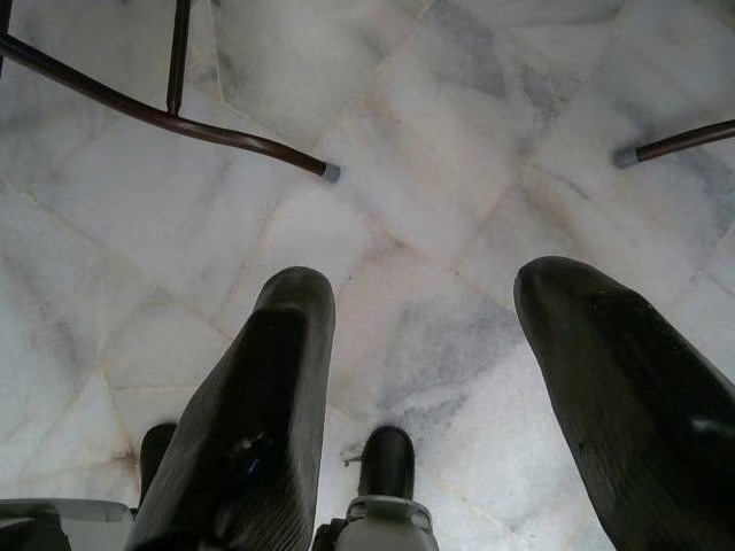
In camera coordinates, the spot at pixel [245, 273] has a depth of 26 in.
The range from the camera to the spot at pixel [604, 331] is 3 in.
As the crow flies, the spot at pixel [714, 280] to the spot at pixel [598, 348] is 28 in.
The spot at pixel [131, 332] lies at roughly 26 in from the camera.
